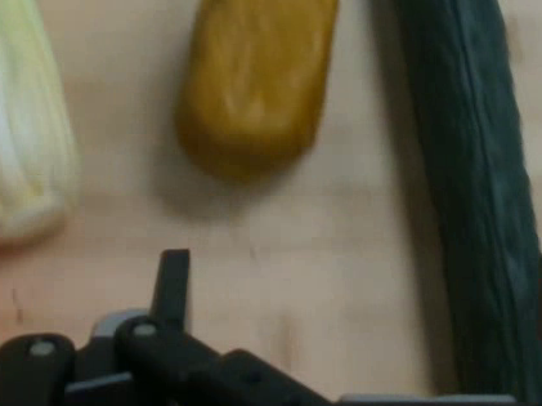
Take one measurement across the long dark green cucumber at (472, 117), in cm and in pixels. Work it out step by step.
Real size: about 3.8 cm
Opposite edges: (418, 127), (518, 109)
Apparent size = sqrt((518 - 418)^2 + (127 - 109)^2) = 102 px
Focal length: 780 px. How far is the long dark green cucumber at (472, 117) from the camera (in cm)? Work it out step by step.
Depth = focal length * real size / apparent size = 780 * 3.8 / 102 = 29.1 cm
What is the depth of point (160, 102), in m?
0.330
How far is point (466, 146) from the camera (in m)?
0.296
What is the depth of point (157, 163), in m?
0.323
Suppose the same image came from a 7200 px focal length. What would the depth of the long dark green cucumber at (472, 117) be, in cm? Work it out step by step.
Depth = focal length * real size / apparent size = 7200 * 3.8 / 102 = 268.2 cm
